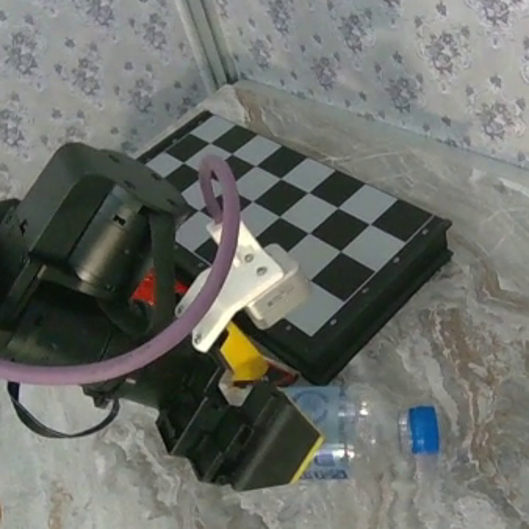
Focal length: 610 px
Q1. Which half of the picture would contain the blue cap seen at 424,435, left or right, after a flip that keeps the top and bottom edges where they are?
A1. left

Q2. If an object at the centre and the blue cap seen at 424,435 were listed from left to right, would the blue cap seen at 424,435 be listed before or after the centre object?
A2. after

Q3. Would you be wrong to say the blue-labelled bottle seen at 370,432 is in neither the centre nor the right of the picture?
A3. yes

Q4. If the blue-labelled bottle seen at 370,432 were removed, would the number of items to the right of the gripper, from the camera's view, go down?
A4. yes

